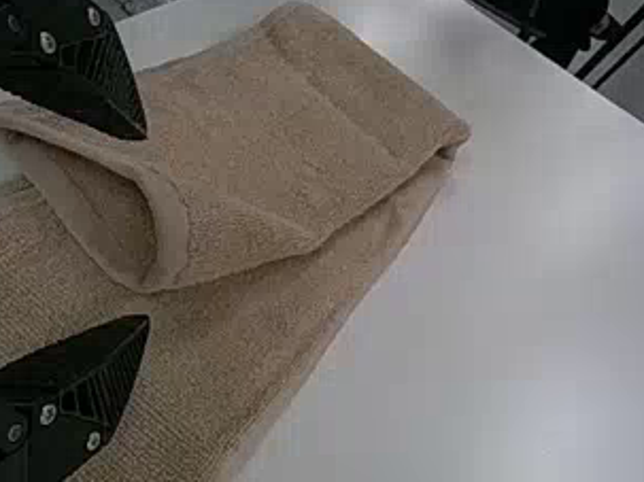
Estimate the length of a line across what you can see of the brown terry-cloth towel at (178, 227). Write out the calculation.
True size ≈ 21.3 cm
Edge pixels: (13, 104), (328, 340)
Size in pixels = √((328 - 13)² + (340 - 104)²) = 394 px
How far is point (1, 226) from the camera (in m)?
0.206
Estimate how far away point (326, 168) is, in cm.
30.4
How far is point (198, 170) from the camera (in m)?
0.266
